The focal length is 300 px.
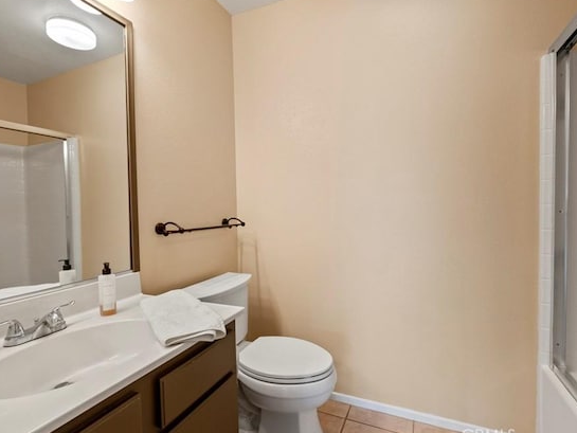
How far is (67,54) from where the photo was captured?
1136mm

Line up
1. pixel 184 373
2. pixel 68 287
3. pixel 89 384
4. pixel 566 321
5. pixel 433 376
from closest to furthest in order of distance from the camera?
pixel 89 384, pixel 184 373, pixel 68 287, pixel 566 321, pixel 433 376

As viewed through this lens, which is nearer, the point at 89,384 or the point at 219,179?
the point at 89,384

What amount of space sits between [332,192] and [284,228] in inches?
15.2

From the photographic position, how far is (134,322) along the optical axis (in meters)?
1.04

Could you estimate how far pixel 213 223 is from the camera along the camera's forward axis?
1.80 m

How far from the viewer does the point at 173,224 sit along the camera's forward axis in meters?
1.51

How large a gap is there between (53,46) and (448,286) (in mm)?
1966

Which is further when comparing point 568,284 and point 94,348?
point 568,284

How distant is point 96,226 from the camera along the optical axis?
3.98ft

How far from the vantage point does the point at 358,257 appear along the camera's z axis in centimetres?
170

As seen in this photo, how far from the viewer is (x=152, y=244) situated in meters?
1.42

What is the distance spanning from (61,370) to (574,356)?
1.99 metres

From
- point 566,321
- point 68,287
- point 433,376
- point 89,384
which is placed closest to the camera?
point 89,384

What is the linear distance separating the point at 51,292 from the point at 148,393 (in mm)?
554

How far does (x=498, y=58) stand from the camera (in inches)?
55.0

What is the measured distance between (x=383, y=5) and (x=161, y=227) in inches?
63.8

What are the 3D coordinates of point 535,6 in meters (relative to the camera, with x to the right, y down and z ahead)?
(1.12, -0.95, 1.34)

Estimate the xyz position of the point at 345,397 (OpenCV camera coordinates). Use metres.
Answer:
(0.34, 1.07, 1.77)

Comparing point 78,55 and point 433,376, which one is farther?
point 433,376

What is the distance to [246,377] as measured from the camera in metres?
1.34

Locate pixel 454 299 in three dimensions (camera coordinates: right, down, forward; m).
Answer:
(0.85, 0.42, 1.51)

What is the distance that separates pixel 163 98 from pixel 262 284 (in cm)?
121
